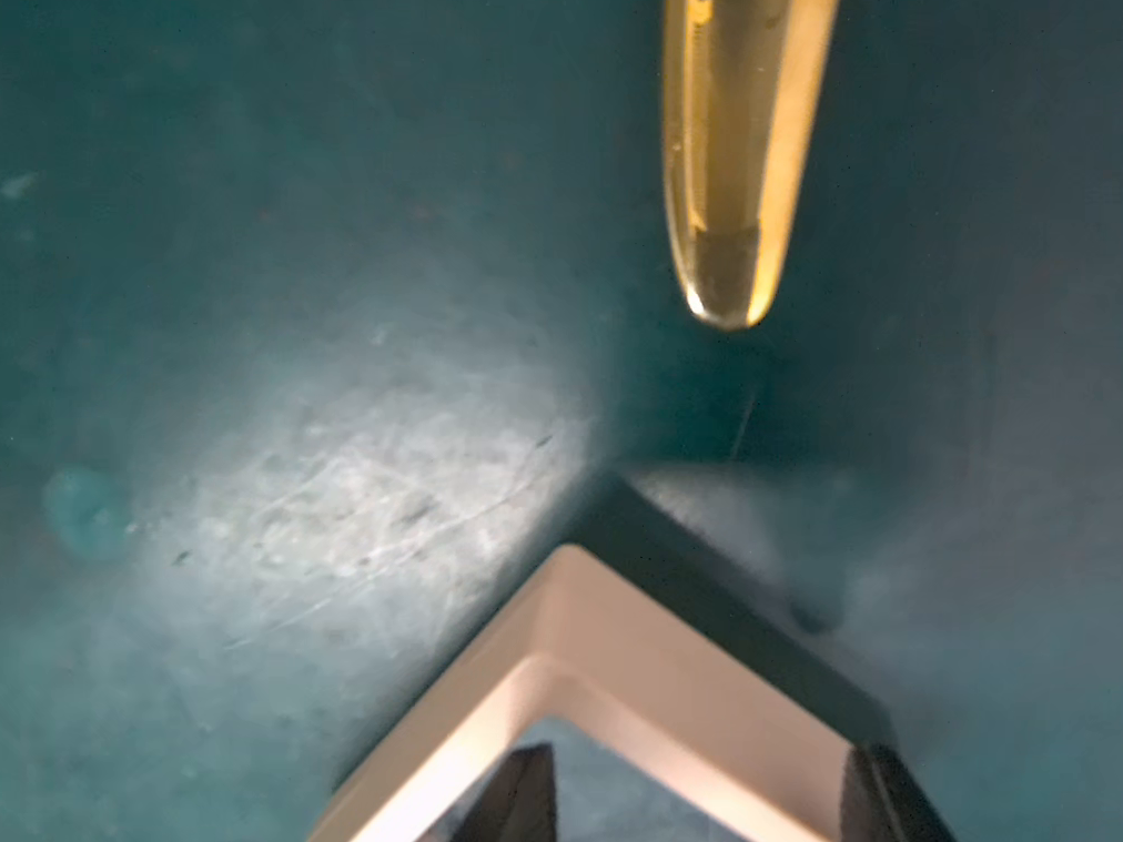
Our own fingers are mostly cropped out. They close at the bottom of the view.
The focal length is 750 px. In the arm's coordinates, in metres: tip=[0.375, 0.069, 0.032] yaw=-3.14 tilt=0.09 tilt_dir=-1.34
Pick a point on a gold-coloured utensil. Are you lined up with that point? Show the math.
Gold-coloured utensil: pixel (735, 71)
Going straight down, the gripper lands at: (714, 810)
Error right in the image ~ 0.000 m
Error up in the image ~ 0.081 m
Image right, in the arm's axes = (cos(yaw), sin(yaw)) = (cos(-3.14), sin(-3.14)) = (-1.000, -0.002)
Image up, in the arm's axes = (-sin(yaw), cos(yaw)) = (0.002, -1.000)
Move = error right * image right + error up * image up = 0.000 * (-1.000, -0.002) + 0.081 * (0.002, -1.000) = (0.000, -0.081) m
Target = tip + move = (0.375, 0.069) + (0.000, -0.081) = (0.375, -0.012) m
Distance to move = sqrt(0.000**2 + (-0.081)**2) = 0.081 m
Lined up (within 0.02 m)? 0.081 >= 0.02, so no
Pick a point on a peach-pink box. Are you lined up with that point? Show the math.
Peach-pink box: pixel (574, 602)
Going straight down, the gripper lands at: (714, 810)
Error right in the image ~ -0.018 m
Error up in the image ~ 0.023 m
Image right, in the arm's axes = (cos(yaw), sin(yaw)) = (cos(-3.14), sin(-3.14)) = (-1.000, -0.002)
Image up, in the arm's axes = (-sin(yaw), cos(yaw)) = (0.002, -1.000)
Move = error right * image right + error up * image up = -0.018 * (-1.000, -0.002) + 0.023 * (0.002, -1.000) = (0.018, -0.023) m
Target = tip + move = (0.375, 0.069) + (0.018, -0.023) = (0.393, 0.046) m
Distance to move = sqrt(0.018**2 + (-0.023)**2) = 0.029 m
Lined up (within 0.02 m)? 0.029 >= 0.02, so no
